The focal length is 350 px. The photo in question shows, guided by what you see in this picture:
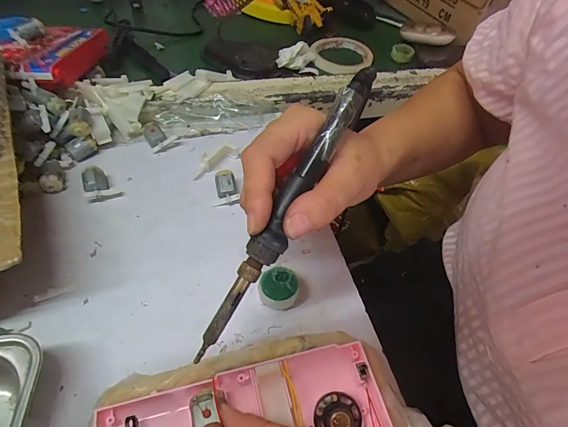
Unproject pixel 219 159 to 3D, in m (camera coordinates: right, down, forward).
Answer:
(-0.070, -0.058, 0.374)

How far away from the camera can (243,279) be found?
7.72 inches

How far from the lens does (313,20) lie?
0.550m

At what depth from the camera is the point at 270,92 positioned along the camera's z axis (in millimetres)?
438

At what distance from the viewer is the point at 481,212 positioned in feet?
0.791

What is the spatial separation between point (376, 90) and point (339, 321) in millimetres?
328

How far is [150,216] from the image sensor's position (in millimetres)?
327

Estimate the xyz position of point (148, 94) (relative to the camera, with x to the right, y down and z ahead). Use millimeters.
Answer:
(-157, -137, 399)

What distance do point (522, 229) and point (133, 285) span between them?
277 mm

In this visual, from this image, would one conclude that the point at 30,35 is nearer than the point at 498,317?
No

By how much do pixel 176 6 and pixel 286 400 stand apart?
0.652 m

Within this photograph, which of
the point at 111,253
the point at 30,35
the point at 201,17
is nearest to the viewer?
the point at 111,253

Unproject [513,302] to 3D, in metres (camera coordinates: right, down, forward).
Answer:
(0.132, 0.051, 0.198)

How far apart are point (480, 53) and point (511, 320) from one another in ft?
0.710

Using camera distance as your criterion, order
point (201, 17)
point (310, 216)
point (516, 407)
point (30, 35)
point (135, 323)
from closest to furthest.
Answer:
point (310, 216)
point (516, 407)
point (135, 323)
point (30, 35)
point (201, 17)

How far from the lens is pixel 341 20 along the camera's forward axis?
1.959 feet

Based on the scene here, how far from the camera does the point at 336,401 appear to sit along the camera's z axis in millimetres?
204

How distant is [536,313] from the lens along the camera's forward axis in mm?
186

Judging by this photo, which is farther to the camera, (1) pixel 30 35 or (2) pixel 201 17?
(2) pixel 201 17

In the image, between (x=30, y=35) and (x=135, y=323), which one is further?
(x=30, y=35)

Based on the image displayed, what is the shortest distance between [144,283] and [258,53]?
0.376 m

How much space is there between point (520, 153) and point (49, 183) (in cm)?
38.0

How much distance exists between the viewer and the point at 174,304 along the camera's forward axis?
0.906 feet
